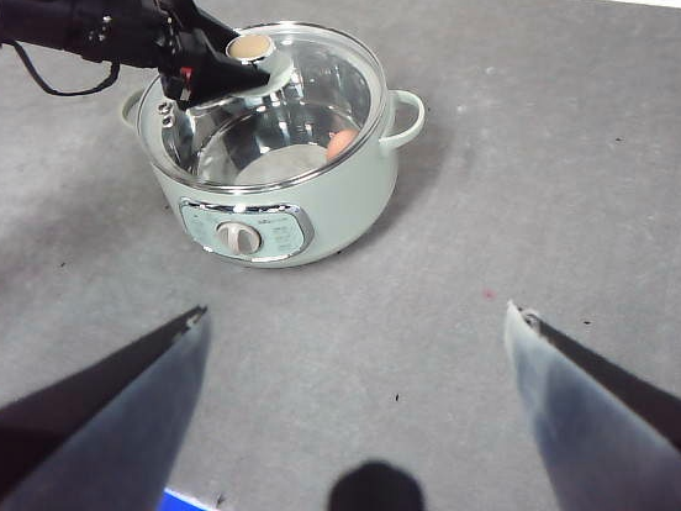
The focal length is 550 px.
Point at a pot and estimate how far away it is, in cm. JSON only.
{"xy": [297, 131], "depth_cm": 64.8}
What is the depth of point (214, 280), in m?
0.57
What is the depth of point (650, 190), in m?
0.59
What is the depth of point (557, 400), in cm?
10.7
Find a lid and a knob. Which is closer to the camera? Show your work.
Lid: pixel (262, 140), depth ≈ 64.7 cm
Knob: pixel (242, 238), depth ≈ 49.8 cm
Comparison: 49.8 < 64.7
Answer: knob
